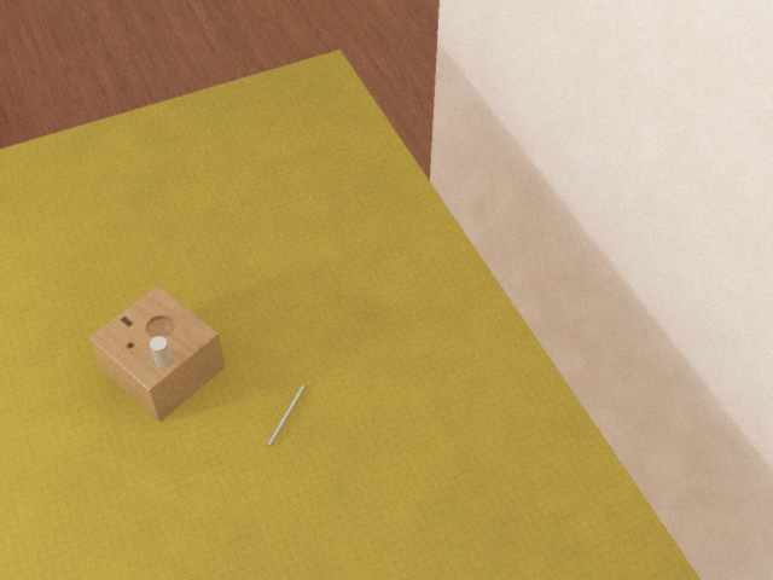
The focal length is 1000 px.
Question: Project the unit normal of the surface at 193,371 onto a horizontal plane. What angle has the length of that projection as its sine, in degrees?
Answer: 90°

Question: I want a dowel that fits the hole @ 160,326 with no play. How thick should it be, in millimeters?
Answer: 28 millimeters

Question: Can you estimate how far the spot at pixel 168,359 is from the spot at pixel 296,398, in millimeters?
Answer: 131 millimeters

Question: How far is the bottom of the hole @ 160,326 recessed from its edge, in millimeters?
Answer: 7 millimeters

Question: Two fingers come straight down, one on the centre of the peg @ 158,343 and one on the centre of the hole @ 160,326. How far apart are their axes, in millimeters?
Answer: 41 millimeters

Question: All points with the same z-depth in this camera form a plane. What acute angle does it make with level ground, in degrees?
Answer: 38°

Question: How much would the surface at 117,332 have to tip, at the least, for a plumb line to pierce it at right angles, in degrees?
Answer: 0°

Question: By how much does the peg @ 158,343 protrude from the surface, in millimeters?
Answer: 30 millimeters

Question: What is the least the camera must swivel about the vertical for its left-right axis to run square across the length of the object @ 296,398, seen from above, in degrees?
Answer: 24°

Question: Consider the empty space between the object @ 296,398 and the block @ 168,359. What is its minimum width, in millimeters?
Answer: 80 millimeters

